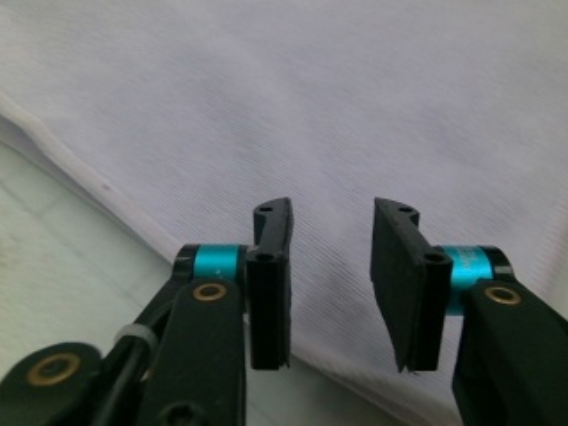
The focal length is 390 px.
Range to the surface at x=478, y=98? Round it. Around 18cm.
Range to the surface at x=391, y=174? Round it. Around 15cm.
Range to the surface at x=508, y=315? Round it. Around 6cm.
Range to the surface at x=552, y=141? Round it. Around 16cm.
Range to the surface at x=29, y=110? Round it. Around 16cm.
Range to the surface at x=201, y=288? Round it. Around 7cm.
